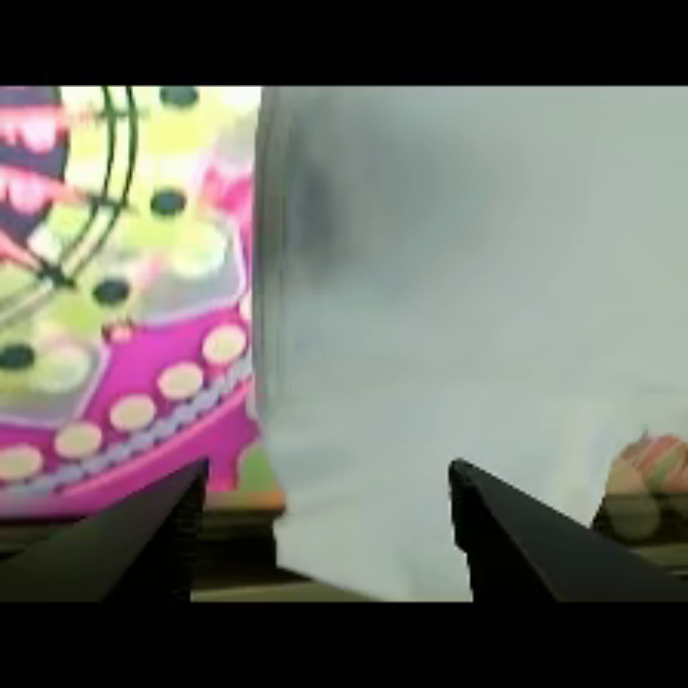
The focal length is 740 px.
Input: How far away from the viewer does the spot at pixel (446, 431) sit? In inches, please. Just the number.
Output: 13
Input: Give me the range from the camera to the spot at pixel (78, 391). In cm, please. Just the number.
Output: 25
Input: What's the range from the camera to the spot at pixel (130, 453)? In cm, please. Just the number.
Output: 27
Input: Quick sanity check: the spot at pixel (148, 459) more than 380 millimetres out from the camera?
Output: no
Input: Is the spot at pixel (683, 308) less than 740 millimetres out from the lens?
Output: yes
